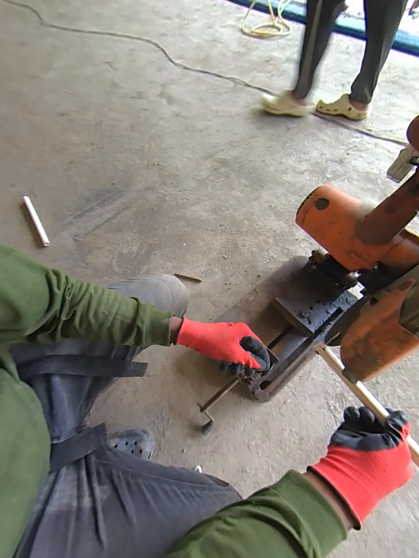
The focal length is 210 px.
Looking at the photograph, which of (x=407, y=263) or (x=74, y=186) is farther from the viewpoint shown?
(x=74, y=186)

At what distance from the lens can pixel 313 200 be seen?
1.376ft

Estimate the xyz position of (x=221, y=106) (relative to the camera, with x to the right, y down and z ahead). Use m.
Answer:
(0.074, -1.036, 1.243)

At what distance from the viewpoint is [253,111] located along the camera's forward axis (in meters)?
1.203

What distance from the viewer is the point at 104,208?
0.962 metres

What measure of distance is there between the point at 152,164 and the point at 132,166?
4.25 inches

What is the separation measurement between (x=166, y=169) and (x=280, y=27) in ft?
5.631

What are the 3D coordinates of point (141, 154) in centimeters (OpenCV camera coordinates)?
(-36.8, -67.2, 111.7)

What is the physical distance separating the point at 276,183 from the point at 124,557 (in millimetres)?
1163

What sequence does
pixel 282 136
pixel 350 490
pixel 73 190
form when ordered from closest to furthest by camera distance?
pixel 350 490, pixel 73 190, pixel 282 136

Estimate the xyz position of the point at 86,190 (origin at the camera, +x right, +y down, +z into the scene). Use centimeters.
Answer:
(-59.5, -42.9, 100.5)

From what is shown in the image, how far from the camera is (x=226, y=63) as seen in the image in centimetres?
143.6

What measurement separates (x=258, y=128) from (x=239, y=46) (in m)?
0.982

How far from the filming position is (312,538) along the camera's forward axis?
0.220 meters

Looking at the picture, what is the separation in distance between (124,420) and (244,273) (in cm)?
60.5

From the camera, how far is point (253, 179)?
100.0 centimetres

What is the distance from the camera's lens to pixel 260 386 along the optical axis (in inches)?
22.66

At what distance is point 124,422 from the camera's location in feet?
1.968

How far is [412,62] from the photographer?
142.5cm

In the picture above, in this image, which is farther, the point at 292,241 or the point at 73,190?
the point at 73,190

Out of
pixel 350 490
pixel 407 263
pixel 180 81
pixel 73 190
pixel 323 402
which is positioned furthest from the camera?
pixel 180 81

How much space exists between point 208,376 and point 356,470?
436mm

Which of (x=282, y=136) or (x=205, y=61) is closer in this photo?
(x=282, y=136)
